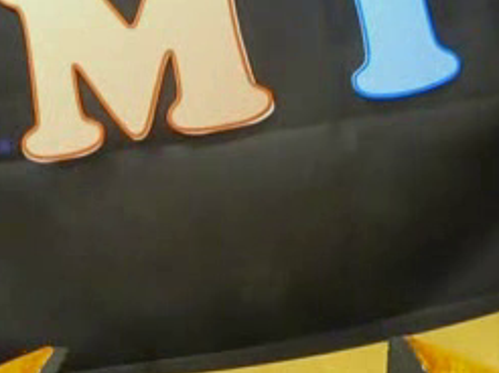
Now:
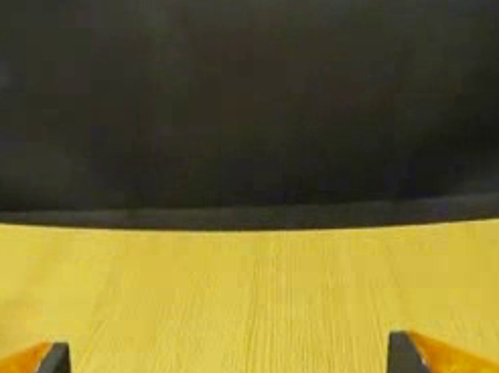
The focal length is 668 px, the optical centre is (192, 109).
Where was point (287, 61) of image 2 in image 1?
[260, 234]
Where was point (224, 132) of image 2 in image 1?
[217, 297]
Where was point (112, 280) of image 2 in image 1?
out of view
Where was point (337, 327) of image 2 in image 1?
out of view
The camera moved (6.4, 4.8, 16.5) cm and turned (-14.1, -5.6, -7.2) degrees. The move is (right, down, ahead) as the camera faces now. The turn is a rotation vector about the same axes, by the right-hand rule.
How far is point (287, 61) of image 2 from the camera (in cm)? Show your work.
Same point in image 1: (260, 234)
Lens distortion: too large to triangulate
Depth by eye ≈ 72.8 cm
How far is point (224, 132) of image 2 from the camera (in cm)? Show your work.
Same point in image 1: (217, 297)
Lens distortion: too large to triangulate
Depth by eye ≈ 75.4 cm
